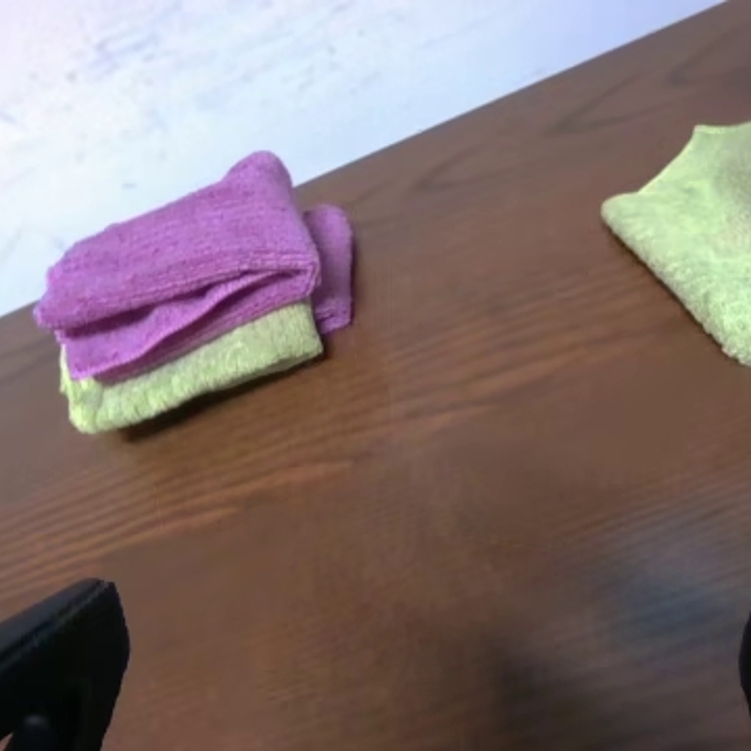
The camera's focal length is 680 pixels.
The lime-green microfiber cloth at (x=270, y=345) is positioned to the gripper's left.
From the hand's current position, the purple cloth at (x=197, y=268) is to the left.
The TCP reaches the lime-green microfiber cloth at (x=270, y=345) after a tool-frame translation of 8.7 cm to the left, 7.8 cm down and 27.5 cm forward.
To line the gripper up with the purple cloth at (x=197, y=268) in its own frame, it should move 12.1 cm to the left and 3.3 cm down.
